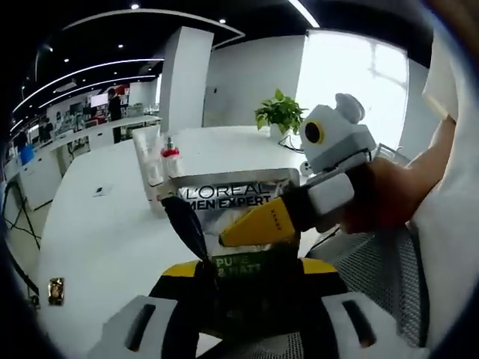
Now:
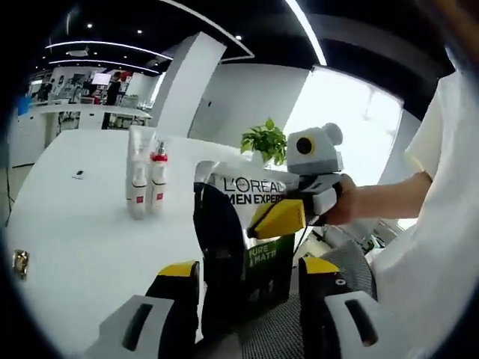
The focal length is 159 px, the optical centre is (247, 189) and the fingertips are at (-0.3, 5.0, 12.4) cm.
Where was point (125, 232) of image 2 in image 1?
[151, 234]
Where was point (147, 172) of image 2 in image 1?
[161, 169]
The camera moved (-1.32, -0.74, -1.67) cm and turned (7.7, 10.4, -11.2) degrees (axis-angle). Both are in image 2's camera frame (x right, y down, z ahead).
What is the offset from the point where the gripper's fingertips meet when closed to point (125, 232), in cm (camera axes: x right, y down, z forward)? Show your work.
Same point in image 1: (151, 234)
Lens distortion: too large to triangulate
Depth by eye: about 22.7 cm
Right of the camera: about -23.2 cm
Down from the camera: about 8.2 cm
Offset = (right, down, depth) - fingertips = (-23.2, 8.2, 22.7) - (-0.3, 5.0, 12.4) = (-22.9, 3.2, 10.3) cm
Between the fingers? no
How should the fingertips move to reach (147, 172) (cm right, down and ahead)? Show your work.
Same point in image 1: (161, 169)
Lens distortion: too large to triangulate
Depth by eye: about 27.1 cm
Right of the camera: about -19.9 cm
Down from the camera: about -3.5 cm
Offset = (right, down, depth) - fingertips = (-19.9, -3.5, 27.1) - (-0.3, 5.0, 12.4) = (-19.6, -8.5, 14.7) cm
Between the fingers? no
